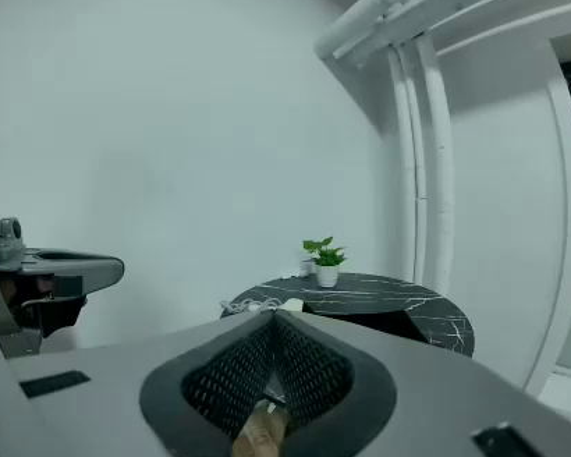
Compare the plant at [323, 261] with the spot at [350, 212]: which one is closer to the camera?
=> Should be the plant at [323, 261].
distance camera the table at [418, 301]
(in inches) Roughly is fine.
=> Close to 26 in.
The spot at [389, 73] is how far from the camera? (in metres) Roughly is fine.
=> About 1.14 m.
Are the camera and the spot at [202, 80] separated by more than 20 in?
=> Yep.
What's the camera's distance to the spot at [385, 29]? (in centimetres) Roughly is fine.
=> 78 cm from the camera.
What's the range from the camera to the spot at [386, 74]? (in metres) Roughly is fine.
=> I'd say 1.16 m.
